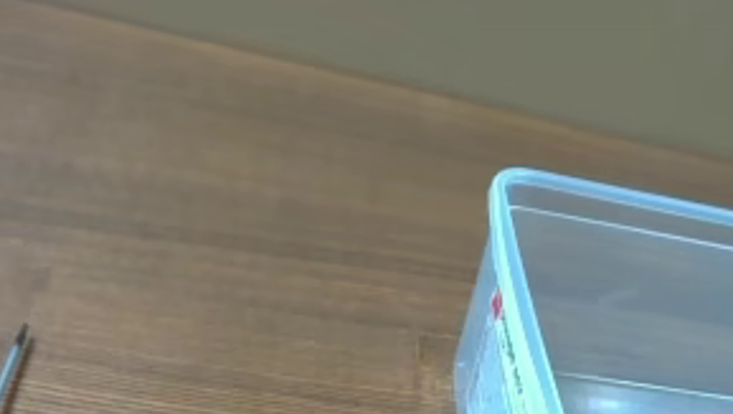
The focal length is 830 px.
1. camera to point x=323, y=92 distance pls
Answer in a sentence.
Its depth is about 57.6 centimetres.
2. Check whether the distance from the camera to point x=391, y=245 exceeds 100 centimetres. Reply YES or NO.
NO
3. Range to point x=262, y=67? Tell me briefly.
Roughly 58.9 centimetres.
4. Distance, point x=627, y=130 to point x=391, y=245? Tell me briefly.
29.0 centimetres
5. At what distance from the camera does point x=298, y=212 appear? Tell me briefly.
44.7 centimetres, roughly.
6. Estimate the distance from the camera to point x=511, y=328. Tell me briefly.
Roughly 25.2 centimetres from the viewpoint.
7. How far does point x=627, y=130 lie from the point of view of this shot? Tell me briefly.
Looks like 64.0 centimetres.
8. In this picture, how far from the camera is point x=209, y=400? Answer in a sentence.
Its depth is about 32.6 centimetres.
